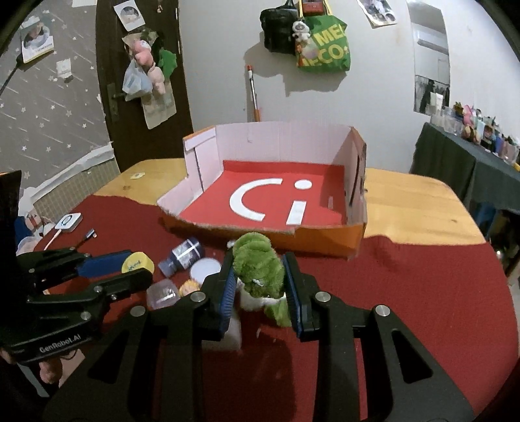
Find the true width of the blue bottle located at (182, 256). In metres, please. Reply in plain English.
To grasp the blue bottle located at (182, 256), the gripper must open about 0.029 m.
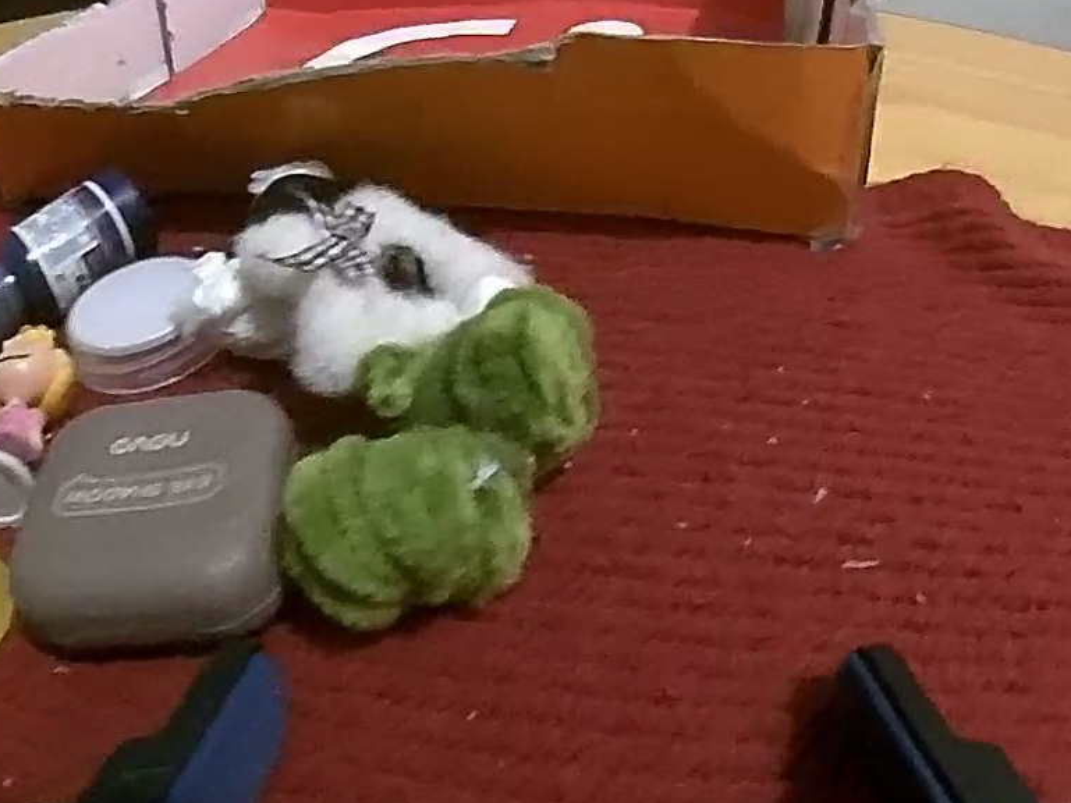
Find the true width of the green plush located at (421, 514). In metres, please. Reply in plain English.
To grasp the green plush located at (421, 514), the gripper must open about 0.026 m.
